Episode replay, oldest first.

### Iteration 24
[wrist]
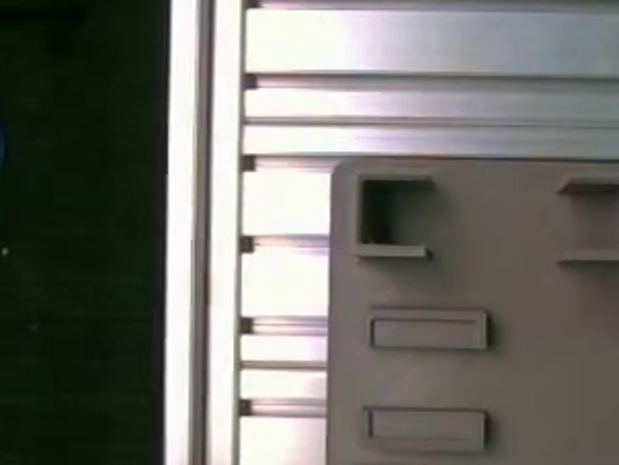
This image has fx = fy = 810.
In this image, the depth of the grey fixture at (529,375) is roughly 0.371 metres.
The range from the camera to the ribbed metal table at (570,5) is 0.386 metres.

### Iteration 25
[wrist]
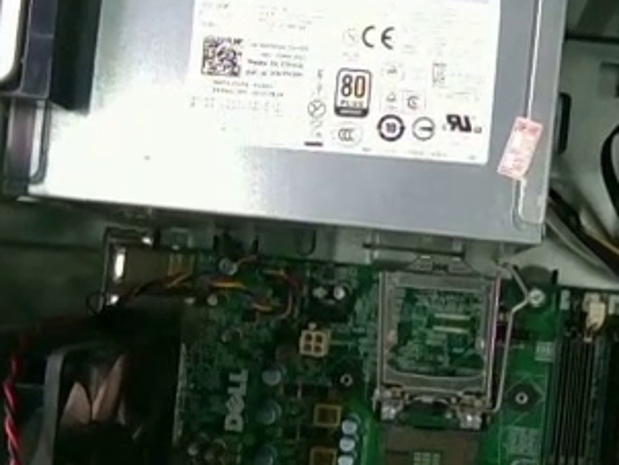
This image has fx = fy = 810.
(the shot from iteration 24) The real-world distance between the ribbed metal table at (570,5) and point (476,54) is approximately 0.052 metres.
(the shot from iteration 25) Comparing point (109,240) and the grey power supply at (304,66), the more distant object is point (109,240).

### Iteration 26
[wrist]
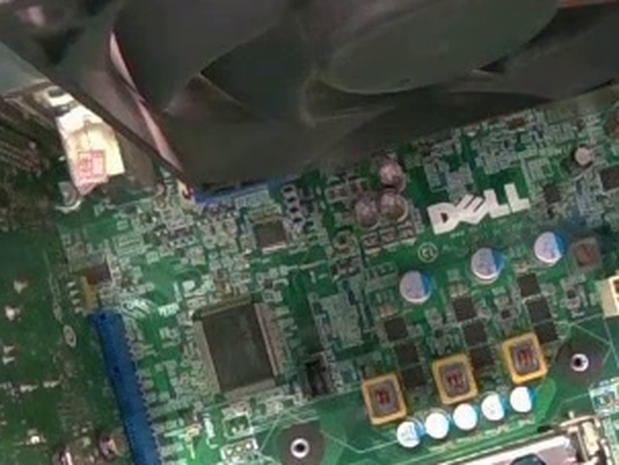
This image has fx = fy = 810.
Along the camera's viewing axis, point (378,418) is 0.199 metres out.
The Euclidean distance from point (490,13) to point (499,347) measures 0.113 metres.

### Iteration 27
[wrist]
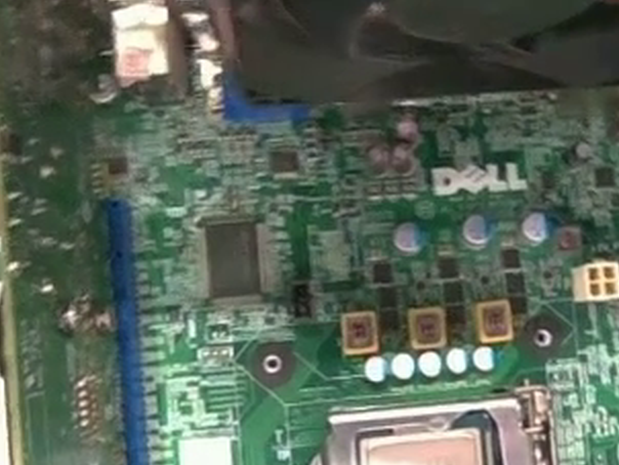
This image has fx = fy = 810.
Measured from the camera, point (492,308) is 0.217 metres away.
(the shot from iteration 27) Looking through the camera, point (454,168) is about 0.229 metres away.

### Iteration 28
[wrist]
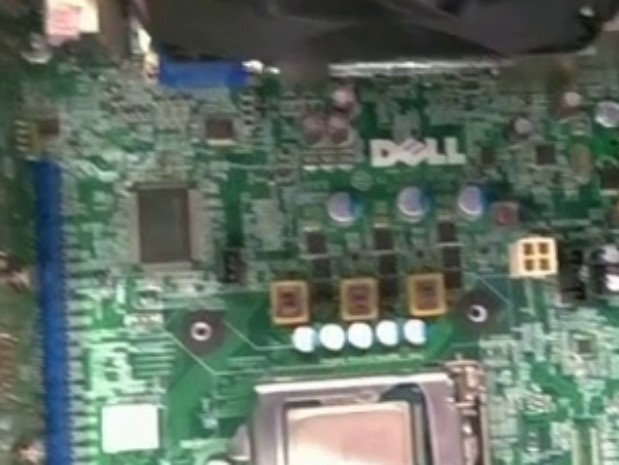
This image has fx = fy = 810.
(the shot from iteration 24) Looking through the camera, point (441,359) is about 0.379 metres away.
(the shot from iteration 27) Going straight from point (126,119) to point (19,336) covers 0.092 metres.
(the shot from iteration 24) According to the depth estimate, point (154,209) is 1.312 metres from the camera.
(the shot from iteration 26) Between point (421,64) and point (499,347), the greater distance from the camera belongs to point (499,347).
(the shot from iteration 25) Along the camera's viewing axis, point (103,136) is 0.219 metres out.
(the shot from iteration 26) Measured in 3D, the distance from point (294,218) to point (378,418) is 0.056 metres.
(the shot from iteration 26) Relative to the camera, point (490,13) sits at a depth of 0.111 metres.
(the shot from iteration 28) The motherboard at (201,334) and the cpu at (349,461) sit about 0.052 metres from each other.
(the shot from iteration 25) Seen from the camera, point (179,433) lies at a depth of 0.358 metres.
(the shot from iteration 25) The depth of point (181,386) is 0.359 metres.
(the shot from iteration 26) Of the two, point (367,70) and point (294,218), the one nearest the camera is point (367,70).
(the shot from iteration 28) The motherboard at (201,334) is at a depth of 0.224 metres.
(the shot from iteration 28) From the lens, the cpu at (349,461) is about 0.212 metres away.
